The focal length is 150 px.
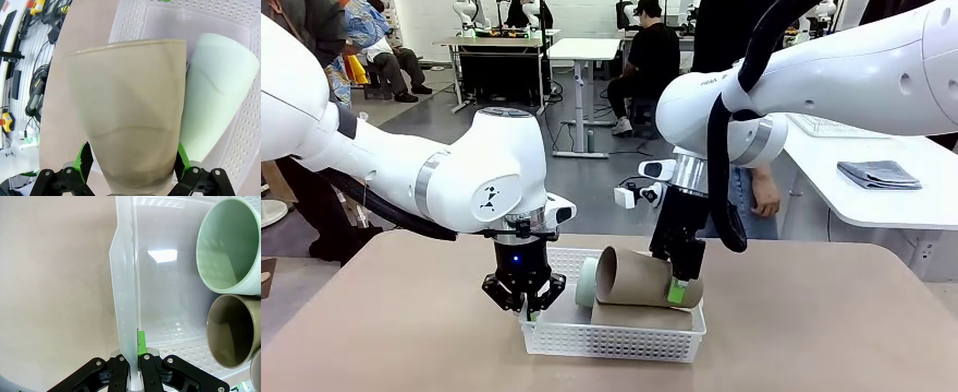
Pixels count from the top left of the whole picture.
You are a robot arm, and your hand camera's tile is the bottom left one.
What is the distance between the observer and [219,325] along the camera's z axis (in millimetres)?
166

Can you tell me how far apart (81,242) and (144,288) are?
0.093 m

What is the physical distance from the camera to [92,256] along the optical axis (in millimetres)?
163

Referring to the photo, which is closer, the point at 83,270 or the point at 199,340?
the point at 83,270

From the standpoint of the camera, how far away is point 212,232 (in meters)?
0.136

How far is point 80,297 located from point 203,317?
0.172 metres

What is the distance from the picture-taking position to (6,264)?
162 mm

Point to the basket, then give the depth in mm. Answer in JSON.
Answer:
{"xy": [125, 298], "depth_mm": 95}

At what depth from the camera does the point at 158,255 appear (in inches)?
6.39

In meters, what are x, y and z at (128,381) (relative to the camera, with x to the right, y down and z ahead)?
(-0.001, 0.054, 0.083)

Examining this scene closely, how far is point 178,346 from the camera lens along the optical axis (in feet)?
0.656

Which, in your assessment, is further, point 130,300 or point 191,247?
point 191,247

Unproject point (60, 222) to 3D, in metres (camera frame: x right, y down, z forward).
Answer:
(-0.082, -0.086, 0.146)

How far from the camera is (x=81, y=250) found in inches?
6.29

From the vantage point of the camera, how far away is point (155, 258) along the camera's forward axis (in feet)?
0.536

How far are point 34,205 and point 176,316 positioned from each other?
0.791 ft

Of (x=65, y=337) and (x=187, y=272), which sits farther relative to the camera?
(x=65, y=337)

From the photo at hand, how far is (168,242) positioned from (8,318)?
282 mm
